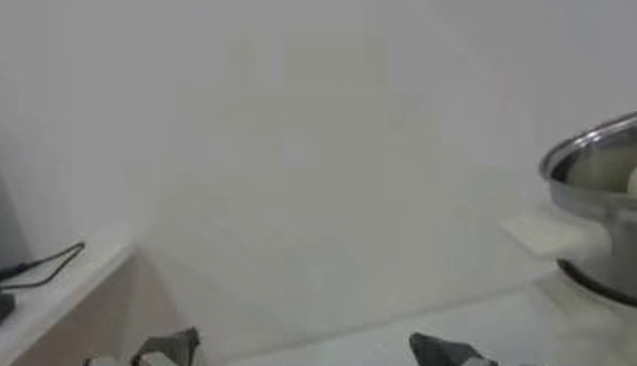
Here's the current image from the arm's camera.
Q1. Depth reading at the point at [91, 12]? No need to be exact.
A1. Around 683 mm.

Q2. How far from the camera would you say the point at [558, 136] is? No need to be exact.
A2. Around 677 mm.

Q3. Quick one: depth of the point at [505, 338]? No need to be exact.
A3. Around 618 mm.

